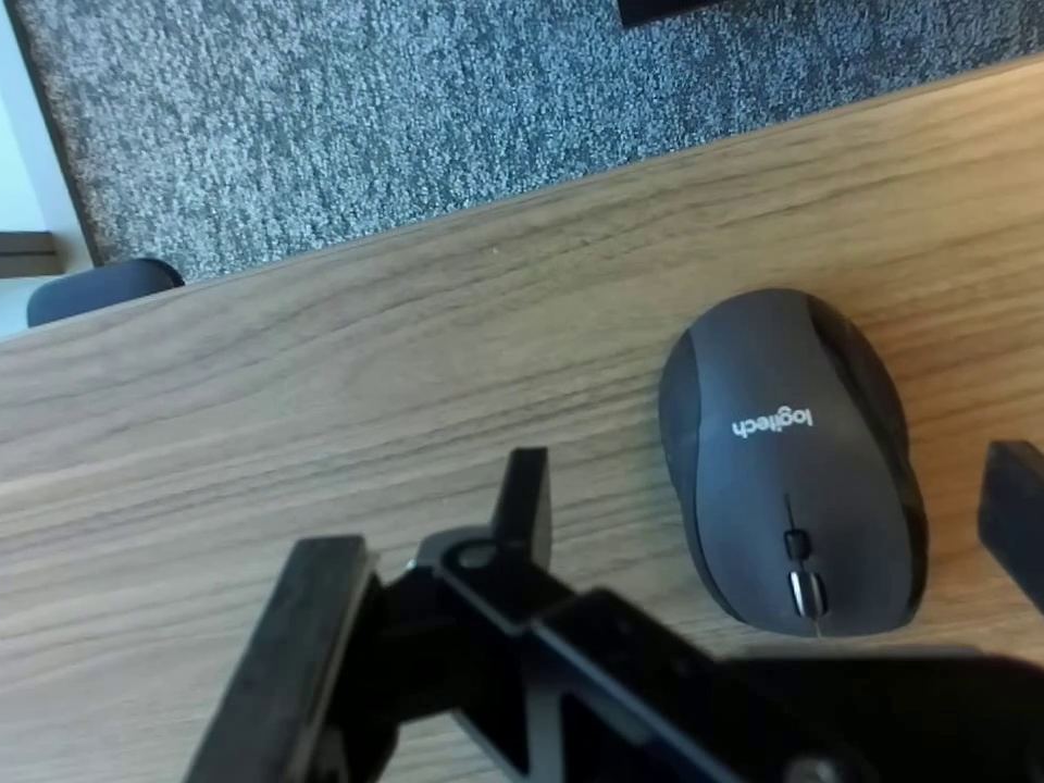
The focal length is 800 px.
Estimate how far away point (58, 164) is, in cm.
104.7
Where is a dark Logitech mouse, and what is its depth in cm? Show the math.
Position in the image: (783, 422)
Endpoints: (754, 291), (825, 635)
Span in pixels = sqrt((825 - 754)**2 + (635 - 291)**2) = 351 px
True span ~ 9.7 cm
Depth = focal length * true span / span in pixels = 800 * 9.7 / 351 = 22.1 cm
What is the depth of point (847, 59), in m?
0.89
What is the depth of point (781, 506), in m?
0.20
